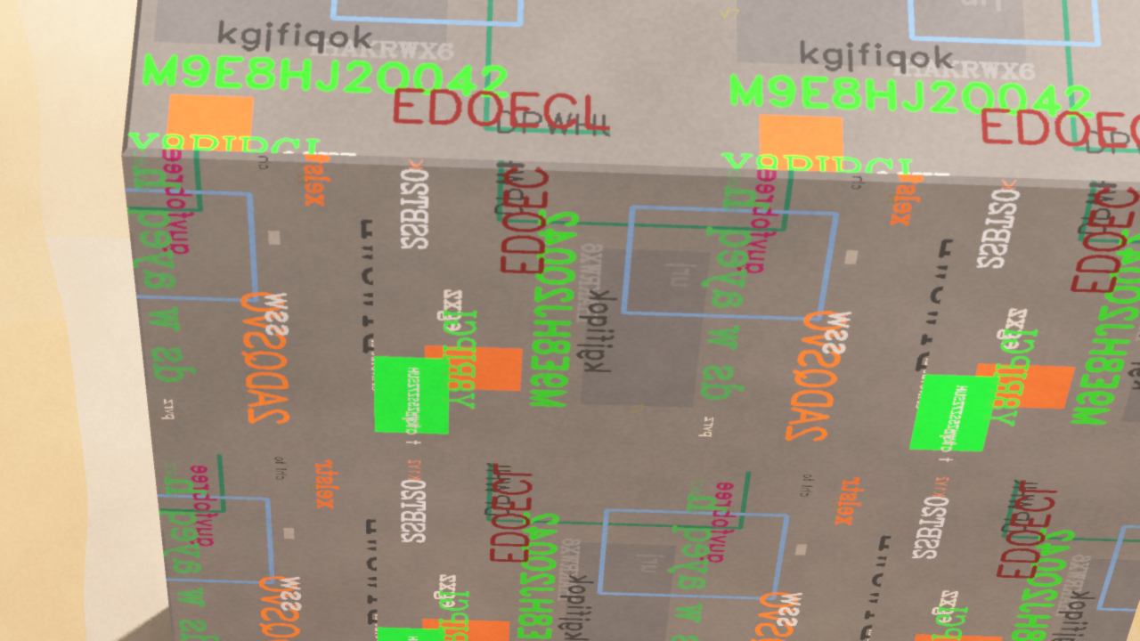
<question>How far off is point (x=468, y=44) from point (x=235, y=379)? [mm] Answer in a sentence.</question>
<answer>The 3D distance between point (x=235, y=379) and point (x=468, y=44) comes to 65 millimetres.</answer>
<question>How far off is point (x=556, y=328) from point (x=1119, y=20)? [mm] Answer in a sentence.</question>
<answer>The 3D distance between point (x=1119, y=20) and point (x=556, y=328) comes to 88 millimetres.</answer>
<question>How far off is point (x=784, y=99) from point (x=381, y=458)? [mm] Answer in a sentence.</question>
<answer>The 3D distance between point (x=381, y=458) and point (x=784, y=99) comes to 92 millimetres.</answer>
